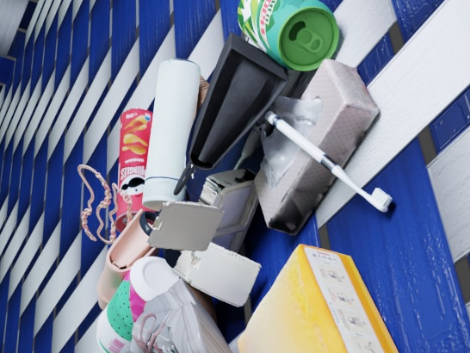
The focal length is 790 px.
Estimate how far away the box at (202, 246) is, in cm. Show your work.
Edge pixels: (235, 169), (235, 307)
True span across the view ≈ 16.2 cm
Span in the image = 307 - 169 = 138 px
Distance from the camera = focal length * true span / span in the image = 790 * 16.2 / 138 = 92.7 cm
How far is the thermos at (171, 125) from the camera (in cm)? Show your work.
Edge pixels: (176, 58), (157, 210)
True span across the view ≈ 23.2 cm
Span in the image = sqrt((176 - 157)^2 + (210 - 58)^2) = 153 px
Distance from the camera = focal length * true span / span in the image = 790 * 23.2 / 153 = 119.8 cm
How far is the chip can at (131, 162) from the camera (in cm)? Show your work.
Edge pixels: (128, 108), (121, 230)
True span across the view ≈ 21.3 cm
Span in the image = sqrt((128 - 121)^2 + (230 - 108)^2) = 122 px
Distance from the camera = focal length * true span / span in the image = 790 * 21.3 / 122 = 137.9 cm
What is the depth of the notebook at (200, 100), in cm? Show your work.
Edge pixels: (205, 78), (184, 199)
True span across the view ≈ 19.4 cm
Span in the image = sqrt((205 - 184)^2 + (199 - 78)^2) = 123 px
Distance from the camera = focal length * true span / span in the image = 790 * 19.4 / 123 = 124.6 cm
